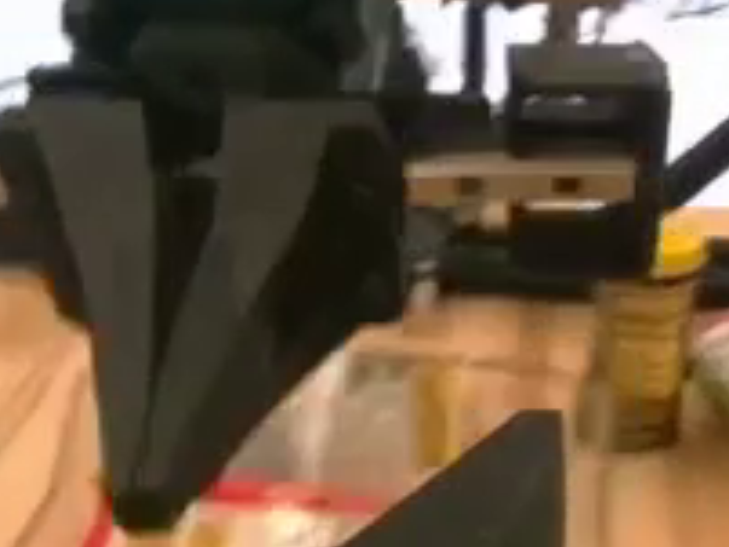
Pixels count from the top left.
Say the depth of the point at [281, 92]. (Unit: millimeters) Approximately 249 mm.
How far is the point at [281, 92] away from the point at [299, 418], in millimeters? Roughly 155 mm.
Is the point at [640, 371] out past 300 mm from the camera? yes
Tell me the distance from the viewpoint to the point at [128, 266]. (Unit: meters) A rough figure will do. I'd say 0.22 m.
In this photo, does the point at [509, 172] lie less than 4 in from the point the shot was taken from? no
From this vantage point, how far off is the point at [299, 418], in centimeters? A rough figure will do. I'd say 38 cm.
